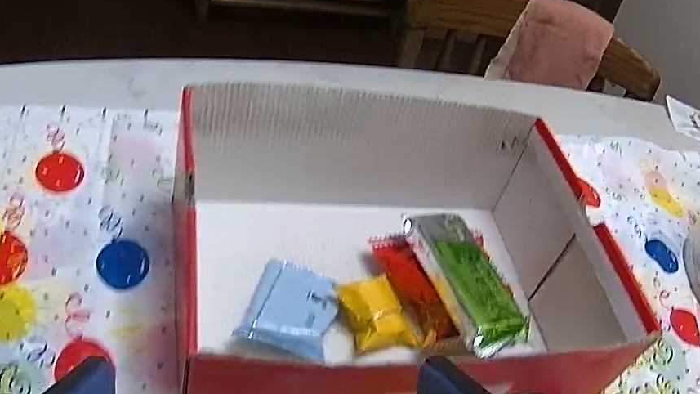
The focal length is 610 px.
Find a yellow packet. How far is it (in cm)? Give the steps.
Position in the image: (376, 319)
Edge pixels: (364, 280), (388, 346)
Size in the image = sqrt((388 - 364)^2 + (346 - 280)^2) = 70 px
True size ≈ 4.8 cm
Distance = focal length * true size / size in the image = 610 * 4.8 / 70 = 41.8 cm
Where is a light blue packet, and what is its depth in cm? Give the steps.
Position in the image: (289, 315)
Edge pixels: (252, 297), (333, 321)
Size in the image = sqrt((333 - 252)^2 + (321 - 297)^2) = 84 px
True size ≈ 5.6 cm
Distance = focal length * true size / size in the image = 610 * 5.6 / 84 = 40.7 cm
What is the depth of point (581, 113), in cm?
68.3
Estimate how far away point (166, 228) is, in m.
0.451
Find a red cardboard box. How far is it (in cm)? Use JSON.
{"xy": [284, 172], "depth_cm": 46.7}
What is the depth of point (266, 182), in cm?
47.2
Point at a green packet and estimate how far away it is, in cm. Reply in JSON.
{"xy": [479, 304], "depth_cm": 37.5}
